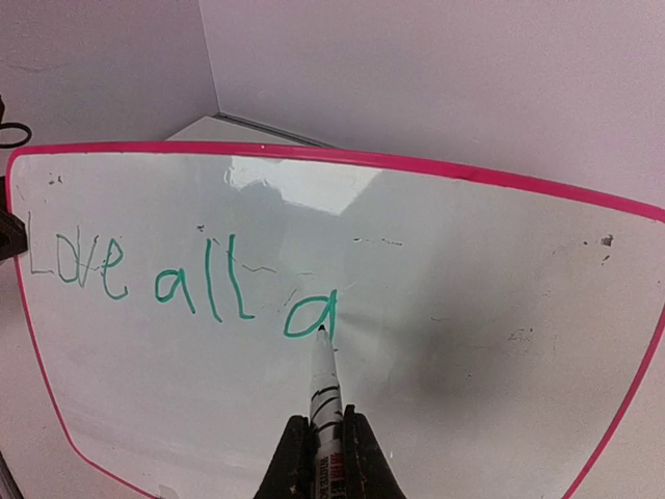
distance from camera to the spot at pixel (589,369) in centimetres?
Answer: 12.9 cm or so.
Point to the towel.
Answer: I don't see any towel in this image.
the depth at the spot at pixel (145,399) in centimetres?
Answer: 20.4 cm.
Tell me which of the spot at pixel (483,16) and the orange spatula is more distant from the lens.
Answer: I don't see an orange spatula.
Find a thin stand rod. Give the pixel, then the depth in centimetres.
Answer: I can't see the thin stand rod here.
